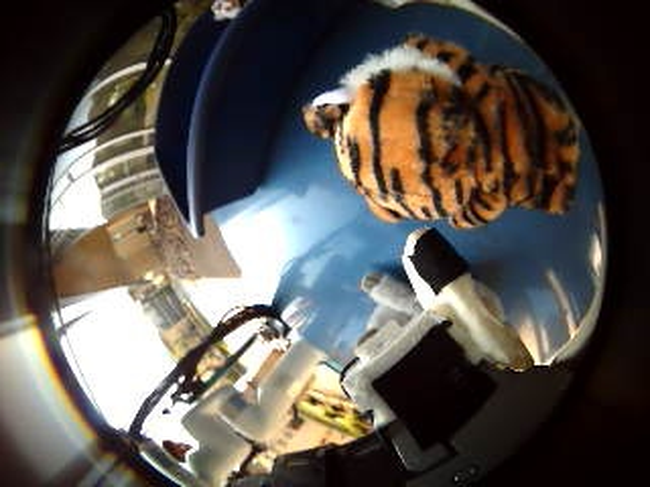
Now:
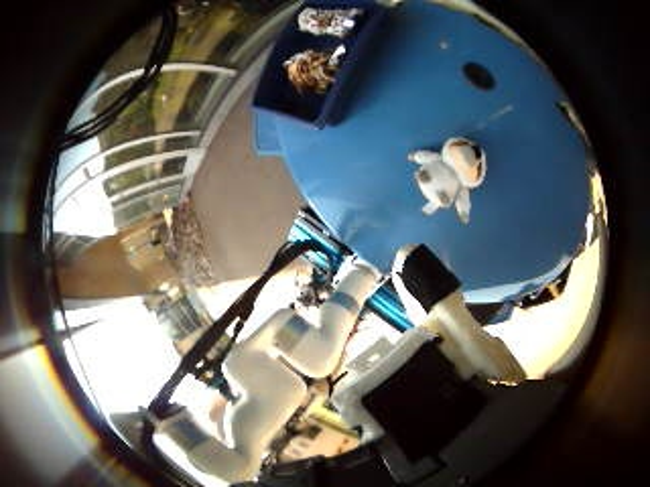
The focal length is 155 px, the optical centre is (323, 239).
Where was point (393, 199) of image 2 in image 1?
[338, 311]
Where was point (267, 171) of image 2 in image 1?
hidden
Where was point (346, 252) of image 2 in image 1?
hidden
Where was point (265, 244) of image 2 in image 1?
hidden
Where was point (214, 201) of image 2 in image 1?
hidden
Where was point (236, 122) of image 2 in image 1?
hidden
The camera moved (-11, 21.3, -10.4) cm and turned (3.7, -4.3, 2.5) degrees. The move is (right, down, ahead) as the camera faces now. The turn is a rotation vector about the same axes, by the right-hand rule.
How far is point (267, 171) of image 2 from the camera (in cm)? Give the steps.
In image 1: hidden, so can't triangulate
Estimated depth ~ 150.4 cm
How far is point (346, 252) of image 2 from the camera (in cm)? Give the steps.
In image 1: hidden, so can't triangulate
Estimated depth ~ 50.4 cm
